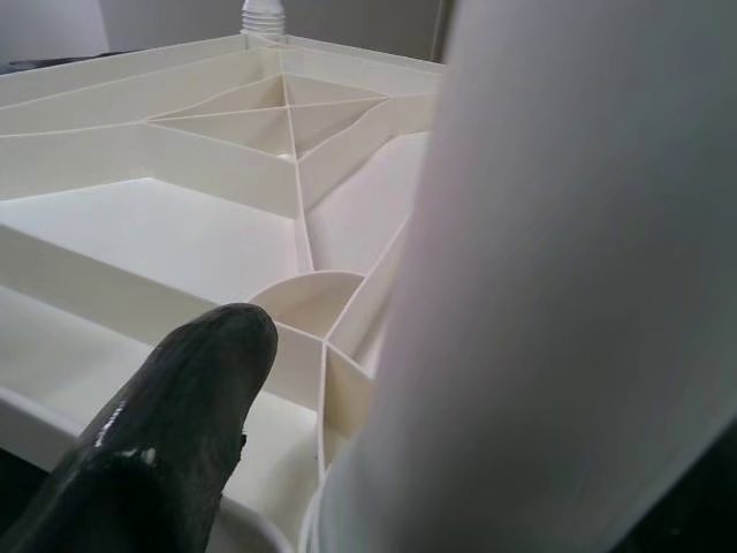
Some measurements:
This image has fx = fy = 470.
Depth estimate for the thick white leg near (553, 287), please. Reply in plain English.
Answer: In this image, the depth of the thick white leg near (553, 287) is roughly 1.7 in.
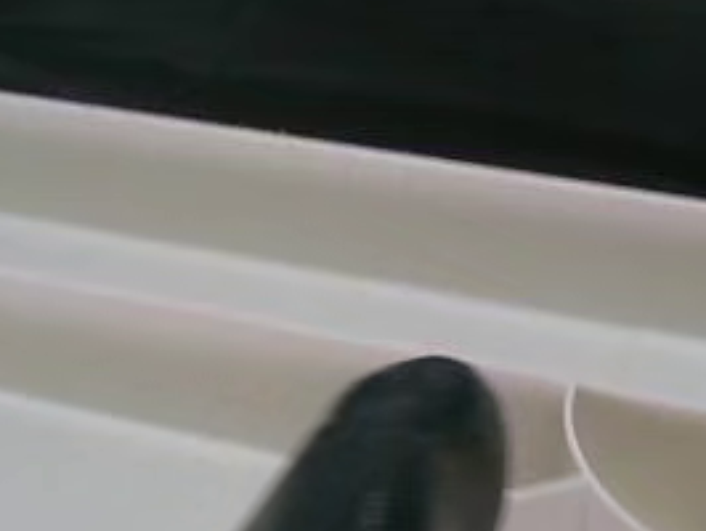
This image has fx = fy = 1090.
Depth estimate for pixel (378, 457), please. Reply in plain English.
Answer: In this image, the depth of pixel (378, 457) is roughly 2.9 in.
